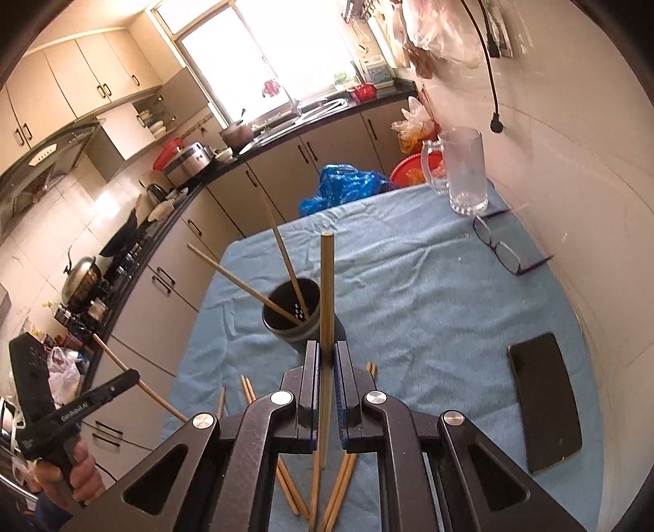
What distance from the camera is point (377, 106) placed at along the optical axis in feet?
3.489

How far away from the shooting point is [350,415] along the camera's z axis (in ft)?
0.244

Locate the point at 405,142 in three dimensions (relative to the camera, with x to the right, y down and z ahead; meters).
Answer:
(0.384, -0.654, 0.994)

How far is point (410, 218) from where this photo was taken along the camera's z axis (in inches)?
18.12

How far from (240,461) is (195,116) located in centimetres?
222.8

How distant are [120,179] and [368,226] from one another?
1.857 metres

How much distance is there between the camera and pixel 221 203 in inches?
61.95

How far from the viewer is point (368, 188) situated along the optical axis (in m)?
0.718

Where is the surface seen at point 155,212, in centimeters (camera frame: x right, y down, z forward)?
(-109.7, -45.9, 133.3)

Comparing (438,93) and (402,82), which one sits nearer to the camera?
(438,93)

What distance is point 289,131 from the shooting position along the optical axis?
123.9cm

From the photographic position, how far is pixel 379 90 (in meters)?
1.193

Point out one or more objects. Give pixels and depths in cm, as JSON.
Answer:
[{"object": "loose sticks", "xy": [314, 491], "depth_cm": 21.8}]

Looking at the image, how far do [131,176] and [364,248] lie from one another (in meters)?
1.927

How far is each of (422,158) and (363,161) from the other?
1.040 m

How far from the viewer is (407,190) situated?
0.520 m

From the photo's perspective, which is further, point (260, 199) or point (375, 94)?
point (260, 199)

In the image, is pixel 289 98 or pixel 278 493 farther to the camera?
pixel 289 98
